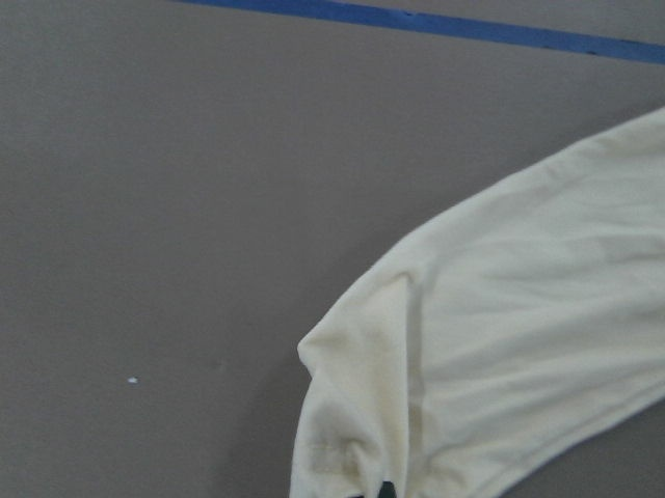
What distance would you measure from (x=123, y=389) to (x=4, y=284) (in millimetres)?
62

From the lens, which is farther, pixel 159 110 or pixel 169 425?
pixel 159 110

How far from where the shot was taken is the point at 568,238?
20.5cm

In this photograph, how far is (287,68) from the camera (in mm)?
213

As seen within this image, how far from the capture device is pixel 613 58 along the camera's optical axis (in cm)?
22.7

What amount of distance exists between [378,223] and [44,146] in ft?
0.47

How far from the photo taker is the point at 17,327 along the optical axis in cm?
18.6

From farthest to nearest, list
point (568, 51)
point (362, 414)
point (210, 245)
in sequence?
1. point (568, 51)
2. point (210, 245)
3. point (362, 414)

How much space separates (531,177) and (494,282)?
0.05m

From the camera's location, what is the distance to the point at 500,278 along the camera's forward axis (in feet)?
0.65

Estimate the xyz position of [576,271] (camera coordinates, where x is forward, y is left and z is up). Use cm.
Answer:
(20.2, -10.2, -0.8)

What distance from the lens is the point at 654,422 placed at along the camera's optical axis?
0.20m

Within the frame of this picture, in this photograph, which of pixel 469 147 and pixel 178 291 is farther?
pixel 469 147

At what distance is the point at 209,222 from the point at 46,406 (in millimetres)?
93

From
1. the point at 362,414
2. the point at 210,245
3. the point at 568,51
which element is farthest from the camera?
the point at 568,51

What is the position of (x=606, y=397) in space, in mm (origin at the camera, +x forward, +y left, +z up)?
(197, -112, -60)

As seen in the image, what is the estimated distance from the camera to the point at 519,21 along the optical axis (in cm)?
22.6

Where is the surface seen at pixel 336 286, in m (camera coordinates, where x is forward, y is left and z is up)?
(0.198, -0.001, -0.014)

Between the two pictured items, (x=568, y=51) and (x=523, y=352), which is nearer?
(x=523, y=352)

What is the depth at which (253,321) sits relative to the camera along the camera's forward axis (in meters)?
0.19

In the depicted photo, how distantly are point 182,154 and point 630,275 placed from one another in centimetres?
19.6

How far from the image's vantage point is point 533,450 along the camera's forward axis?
192 millimetres

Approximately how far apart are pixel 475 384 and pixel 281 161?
0.12m
